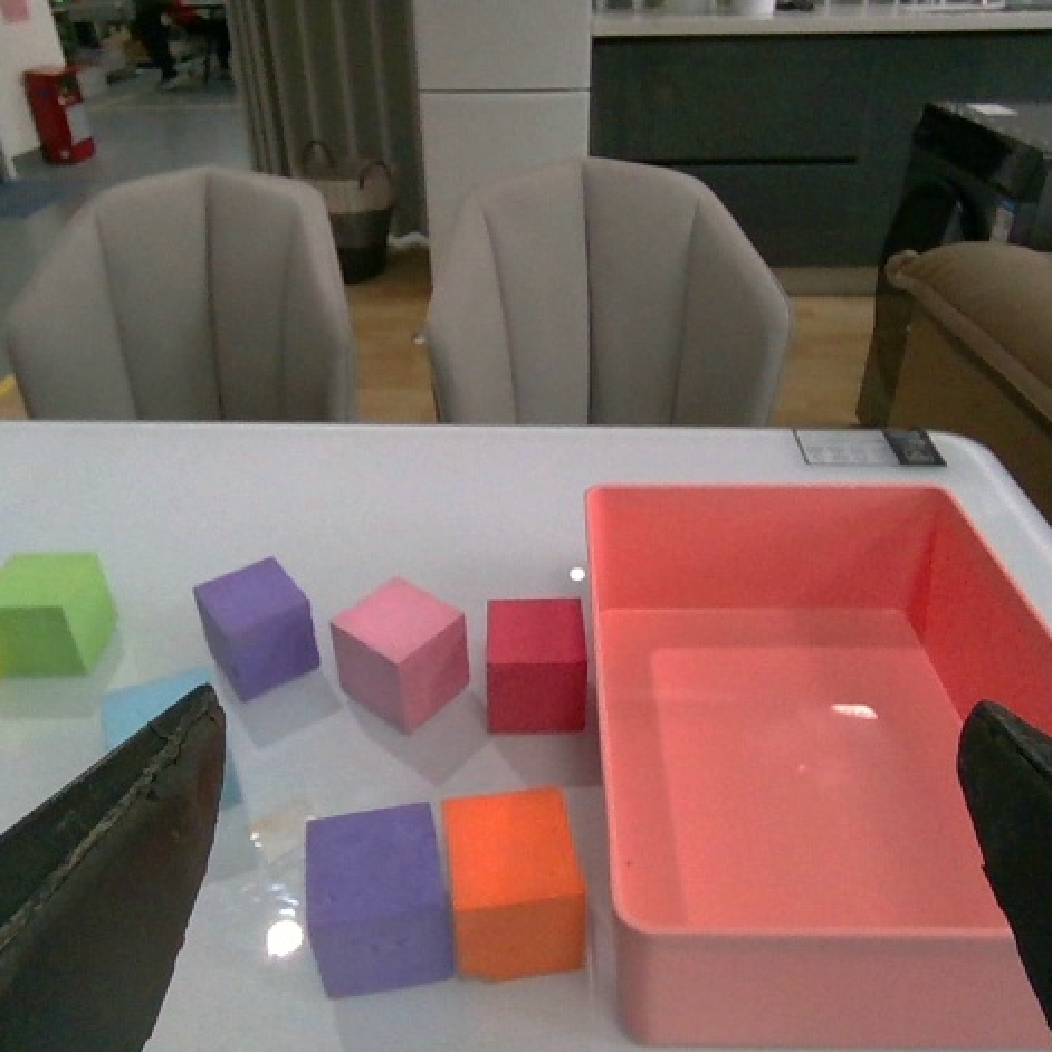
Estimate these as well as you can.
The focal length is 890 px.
**Does the purple block near (380,919) have a width above 130 millimeters?**
no

**Image question: is the orange block near (514,874) up or down from the blue block near (128,706)?**
down

**Moving the blue block near (128,706) toward the orange block near (514,874): is that a move to the left or to the right in this view?**
right

**Which direction, right or left, gets the purple block near (380,919) over to the blue block near (128,706)?**
left

**Is the orange block near (514,874) skinnier than 100 millimeters?**
yes

**Which direction on screen, down or up, brings the blue block near (128,706) to the purple block near (380,919)?**
down

